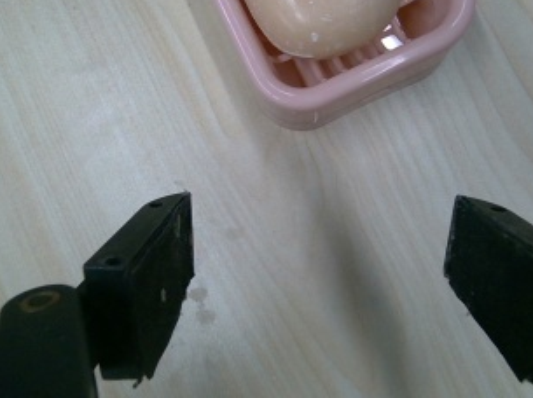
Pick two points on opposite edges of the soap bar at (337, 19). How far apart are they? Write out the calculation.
True size ≈ 4.7 cm
Edges: (254, 19), (392, 19)
Size in the image = 392 − 254 = 138 px
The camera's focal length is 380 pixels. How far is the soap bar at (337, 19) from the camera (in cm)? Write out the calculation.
Depth = focal length × true size ÷ size in the image = 380 × 4.7 ÷ 138 = 12.9 cm
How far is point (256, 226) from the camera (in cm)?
16.7
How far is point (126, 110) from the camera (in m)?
0.17
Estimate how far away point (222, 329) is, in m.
0.17
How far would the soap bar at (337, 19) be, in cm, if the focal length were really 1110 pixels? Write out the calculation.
Depth = focal length × true size ÷ size in the image = 1110 × 4.7 ÷ 138 = 37.8 cm
